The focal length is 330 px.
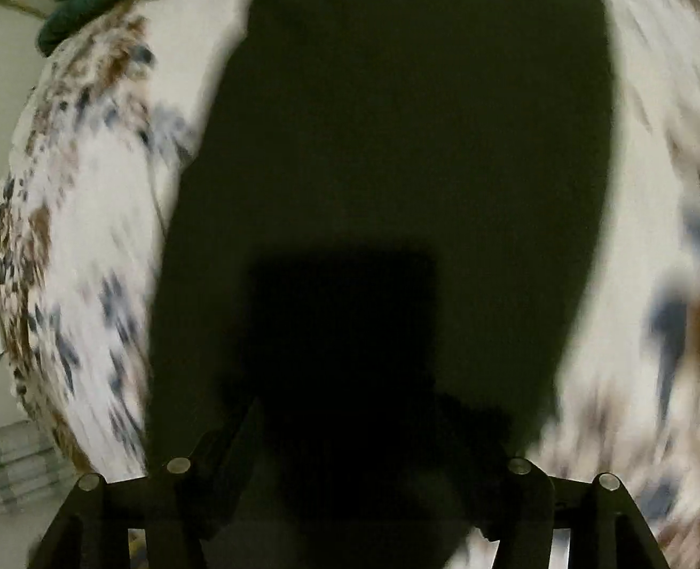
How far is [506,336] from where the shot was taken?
0.136 m

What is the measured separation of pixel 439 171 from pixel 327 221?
0.204 ft

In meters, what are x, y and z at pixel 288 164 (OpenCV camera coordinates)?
(-0.036, -0.071, 0.181)

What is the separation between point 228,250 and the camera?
0.194m

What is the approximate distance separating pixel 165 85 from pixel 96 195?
0.400 ft

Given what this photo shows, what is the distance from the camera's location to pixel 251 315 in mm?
185

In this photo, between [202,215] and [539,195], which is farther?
[202,215]

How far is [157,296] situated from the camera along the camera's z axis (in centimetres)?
20.5

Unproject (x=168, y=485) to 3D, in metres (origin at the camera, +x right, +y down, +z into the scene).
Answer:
(-0.045, 0.048, 0.060)

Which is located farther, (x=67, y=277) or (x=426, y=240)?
(x=67, y=277)

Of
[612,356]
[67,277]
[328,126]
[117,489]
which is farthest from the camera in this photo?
[67,277]

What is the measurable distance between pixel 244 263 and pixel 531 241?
0.156 m

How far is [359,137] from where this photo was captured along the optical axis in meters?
0.163

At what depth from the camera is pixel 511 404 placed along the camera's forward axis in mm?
134

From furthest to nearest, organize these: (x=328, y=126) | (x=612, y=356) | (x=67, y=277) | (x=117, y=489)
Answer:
(x=67, y=277)
(x=328, y=126)
(x=612, y=356)
(x=117, y=489)

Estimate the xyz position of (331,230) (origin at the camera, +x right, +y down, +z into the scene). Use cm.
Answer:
(-0.9, -2.8, 16.7)

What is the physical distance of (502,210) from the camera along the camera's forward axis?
0.452ft

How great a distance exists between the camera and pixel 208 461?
2.90 inches

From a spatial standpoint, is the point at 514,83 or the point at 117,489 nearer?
the point at 117,489

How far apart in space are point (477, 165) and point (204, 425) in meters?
0.224

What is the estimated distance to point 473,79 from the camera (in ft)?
0.454

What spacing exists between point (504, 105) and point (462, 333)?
0.384 ft

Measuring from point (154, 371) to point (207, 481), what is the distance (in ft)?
0.595
